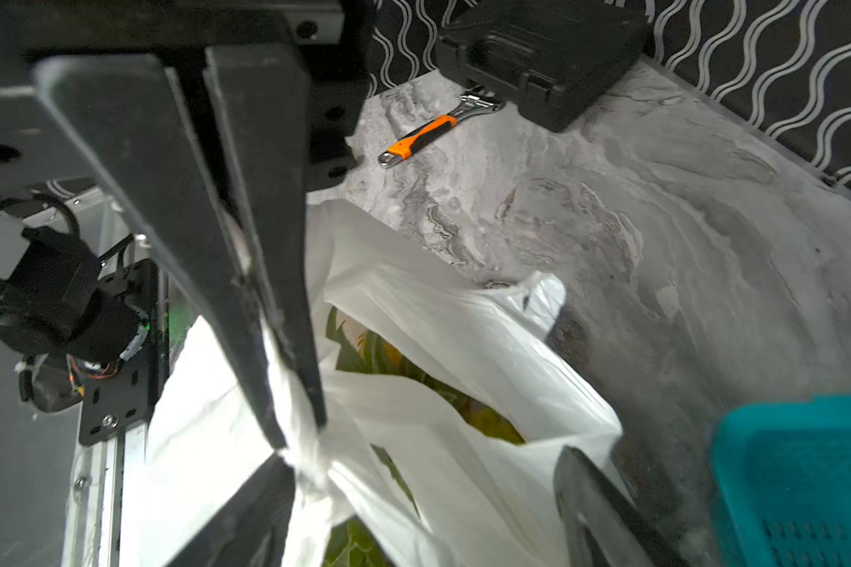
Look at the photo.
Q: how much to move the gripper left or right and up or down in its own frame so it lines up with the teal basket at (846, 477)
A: right: 27.9 centimetres, down: 14.3 centimetres
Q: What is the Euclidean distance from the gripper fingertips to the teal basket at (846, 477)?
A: 33.0 centimetres
